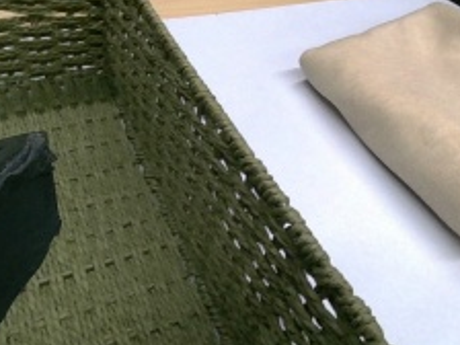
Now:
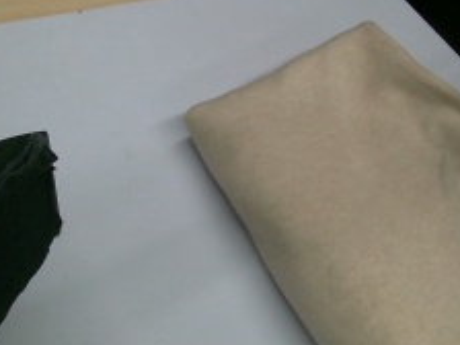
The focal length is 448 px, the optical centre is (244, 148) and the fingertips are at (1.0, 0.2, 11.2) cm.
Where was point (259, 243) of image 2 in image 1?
[364, 131]
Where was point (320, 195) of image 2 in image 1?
[409, 90]
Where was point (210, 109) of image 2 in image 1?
[318, 50]
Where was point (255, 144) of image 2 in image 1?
[355, 65]
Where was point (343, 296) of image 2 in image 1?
[436, 144]
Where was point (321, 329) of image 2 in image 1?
[420, 173]
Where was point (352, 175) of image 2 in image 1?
[434, 86]
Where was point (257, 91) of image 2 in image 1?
[352, 39]
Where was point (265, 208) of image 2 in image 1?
[367, 99]
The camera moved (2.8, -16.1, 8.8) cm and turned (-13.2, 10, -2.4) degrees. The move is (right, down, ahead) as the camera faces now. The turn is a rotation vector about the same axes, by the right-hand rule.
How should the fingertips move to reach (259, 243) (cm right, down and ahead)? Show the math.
Match in image 1: (364, 131)
Lens distortion: small
Corrected for the turn = (364, 131) rotated by (13.2, -10, 2.4) degrees = (288, 30)
Shift in y = 30 - 243 = -213 px
Pixels from centre = 30 - 148 = -118 px
Depth = (focal length × move down - pixels from centre × move ahead) / shift = (448 × (-16.1) - (-118) × 8.8) / (-213) = (-7212.8 - (-1038.4)) / (-213) = -6174.4 / (-213) = 29.0 cm
Right of the camera = (x - centre x) × depth / focal length = (259 - 244) × 29.0 / 448 = 1.0 cm
Down from the camera = (y - centre y) × depth / focal length = (243 - 148) × 29.0 / 448 = 6.1 cm
Offset = (right, down, depth) - fingertips = (1.0, 6.1, 29.0) - (1.0, 0.2, 11.2) = (0.0, 5.9, 17.8) cm
Is that point where the fingertips would close? no
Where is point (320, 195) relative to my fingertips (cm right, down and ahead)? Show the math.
Match in image 1: (409, 90)
Lens distortion: small
Corrected for the turn = (409, 90) rotated by (13.2, -10, 2.4) degrees = (335, -9)
Shift in y = -9 - 195 = -204 px
Pixels from centre = -9 - 148 = -157 px
Depth = (focal length × move down - pixels from centre × move ahead) / shift = (448 × (-16.1) - (-157) × 8.8) / (-204) = (-7212.8 - (-1381.6)) / (-204) = -5831.2 / (-204) = 28.6 cm
Right of the camera = (x - centre x) × depth / focal length = (320 - 244) × 28.6 / 448 = 4.9 cm
Down from the camera = (y - centre y) × depth / focal length = (195 - 148) × 28.6 / 448 = 3.0 cm
Offset = (right, down, depth) - fingertips = (4.9, 3.0, 28.6) - (1.0, 0.2, 11.2) = (3.9, 2.8, 17.4) cm
Is that point where the fingertips would close? no
